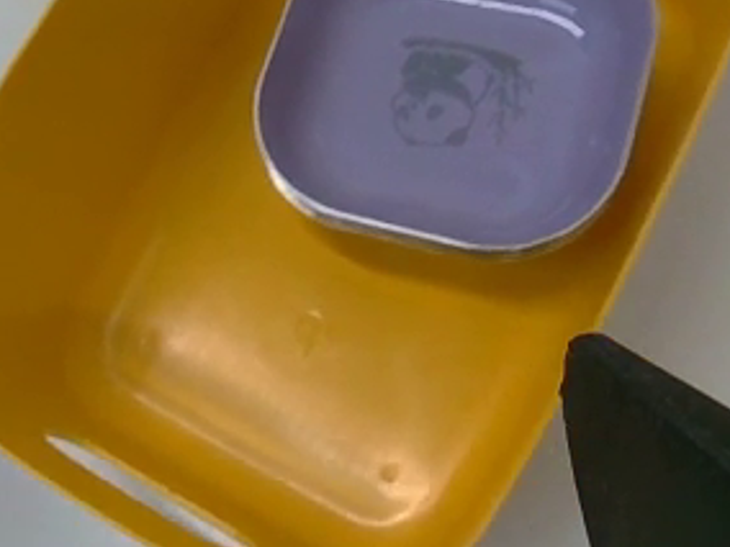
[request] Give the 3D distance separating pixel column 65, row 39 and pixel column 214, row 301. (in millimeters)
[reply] 125
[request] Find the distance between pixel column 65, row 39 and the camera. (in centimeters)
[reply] 35.1
